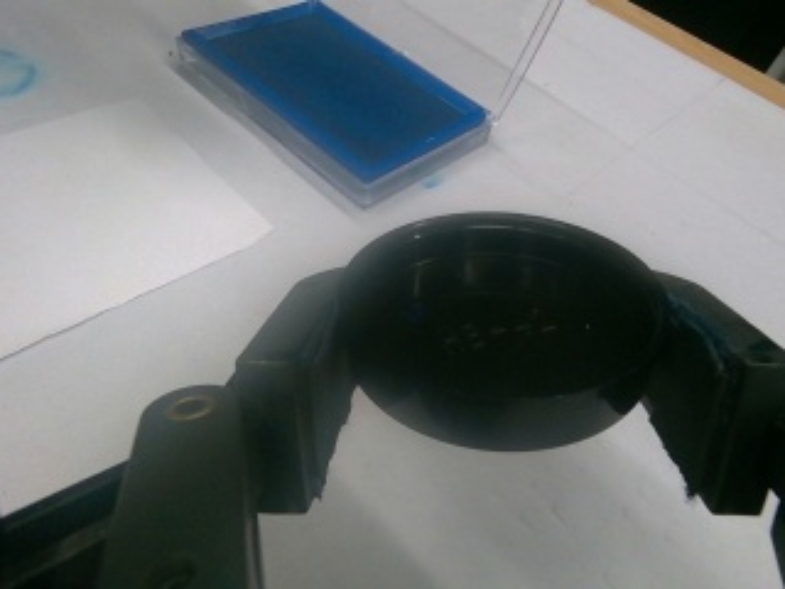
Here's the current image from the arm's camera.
Prompt: Estimate the camera's range to the small white paper sheet at pixel (84, 212). Tell me briefly.
Response: Roughly 0.199 m from the viewpoint.

Prompt: I'd like to know the width of the round black dome-shaped cap at pixel (504, 310). Tell me briefly.
Response: roughly 0.053 m

